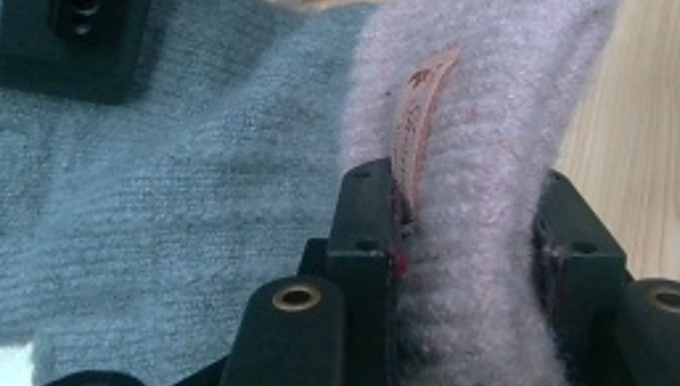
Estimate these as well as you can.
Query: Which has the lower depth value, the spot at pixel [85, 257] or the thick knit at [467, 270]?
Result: The thick knit at [467, 270]
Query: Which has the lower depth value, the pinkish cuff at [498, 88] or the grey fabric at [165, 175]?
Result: The pinkish cuff
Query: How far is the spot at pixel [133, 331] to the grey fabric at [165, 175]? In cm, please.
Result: 2.9 centimetres
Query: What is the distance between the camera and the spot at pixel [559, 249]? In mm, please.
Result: 74 millimetres
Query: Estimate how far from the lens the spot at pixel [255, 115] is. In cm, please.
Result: 12.4 centimetres
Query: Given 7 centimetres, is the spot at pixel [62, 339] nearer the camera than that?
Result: No
